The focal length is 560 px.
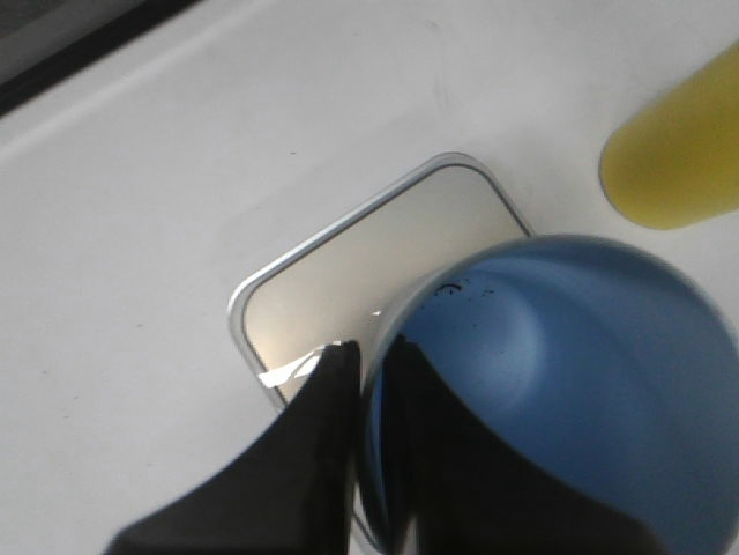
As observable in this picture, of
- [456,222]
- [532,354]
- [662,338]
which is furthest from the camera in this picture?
[456,222]

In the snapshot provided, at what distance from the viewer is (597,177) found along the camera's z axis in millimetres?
304

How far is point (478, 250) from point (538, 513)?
0.201 meters

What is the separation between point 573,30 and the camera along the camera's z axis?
0.317 metres

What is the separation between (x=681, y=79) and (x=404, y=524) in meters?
0.316

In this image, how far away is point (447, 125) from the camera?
1.007 ft

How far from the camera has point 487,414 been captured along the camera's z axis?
190 millimetres

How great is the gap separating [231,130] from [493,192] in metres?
0.143

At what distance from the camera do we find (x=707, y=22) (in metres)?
0.319

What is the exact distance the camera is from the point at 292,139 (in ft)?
0.997

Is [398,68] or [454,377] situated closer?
[454,377]

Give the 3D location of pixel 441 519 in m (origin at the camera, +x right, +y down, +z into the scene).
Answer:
(0.008, 0.029, 0.062)

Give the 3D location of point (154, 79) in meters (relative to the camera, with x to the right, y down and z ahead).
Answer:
(-0.117, -0.093, 0.308)

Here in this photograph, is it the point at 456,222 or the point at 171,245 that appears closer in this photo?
the point at 456,222

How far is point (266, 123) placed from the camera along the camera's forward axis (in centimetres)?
30.5

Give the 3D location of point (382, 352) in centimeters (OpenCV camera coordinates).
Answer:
(0.3, 2.1, 12.0)

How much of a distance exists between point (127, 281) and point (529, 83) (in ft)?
0.781

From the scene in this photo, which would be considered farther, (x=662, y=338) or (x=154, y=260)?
(x=154, y=260)

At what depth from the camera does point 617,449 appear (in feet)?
0.528

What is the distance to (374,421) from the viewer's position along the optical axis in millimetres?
119

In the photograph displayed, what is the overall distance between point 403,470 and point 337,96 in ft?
0.835

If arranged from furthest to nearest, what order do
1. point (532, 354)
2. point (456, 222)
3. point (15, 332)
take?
point (15, 332), point (456, 222), point (532, 354)

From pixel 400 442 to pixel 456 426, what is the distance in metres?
0.010
